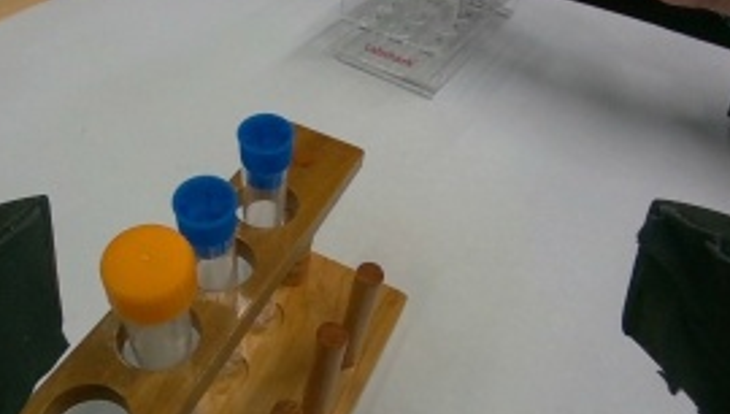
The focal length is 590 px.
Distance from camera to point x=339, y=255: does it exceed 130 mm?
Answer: yes
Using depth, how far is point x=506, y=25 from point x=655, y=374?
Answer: Somewhere around 314 mm.
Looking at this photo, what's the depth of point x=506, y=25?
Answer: Point x=506, y=25 sits about 500 mm away.
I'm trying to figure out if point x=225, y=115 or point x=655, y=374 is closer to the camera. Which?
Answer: Point x=655, y=374 is nearer the lens.
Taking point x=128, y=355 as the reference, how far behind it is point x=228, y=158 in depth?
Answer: Roughly 182 mm farther from the camera.
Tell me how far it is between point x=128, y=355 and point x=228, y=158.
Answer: That's roughly 196 mm.
